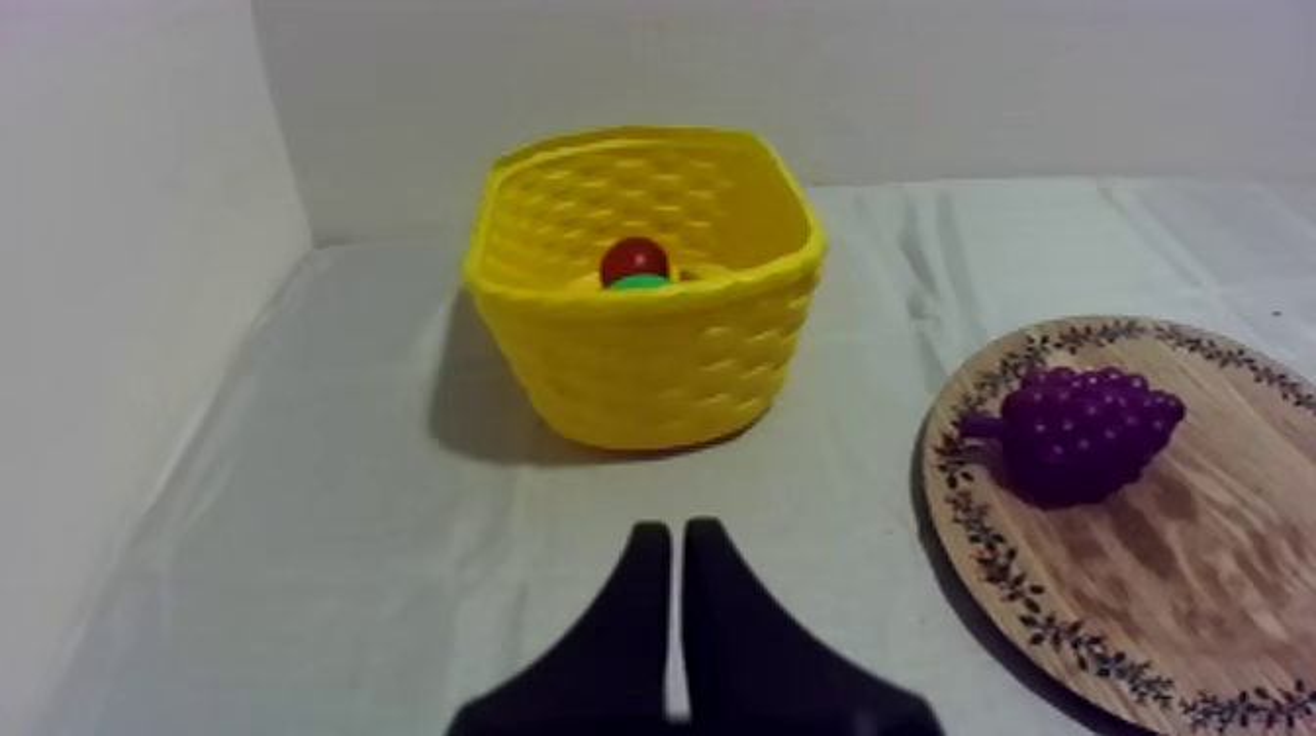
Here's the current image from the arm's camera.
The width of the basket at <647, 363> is 176 mm.
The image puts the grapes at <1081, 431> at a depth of 341 mm.
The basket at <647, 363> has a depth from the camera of 379 mm.
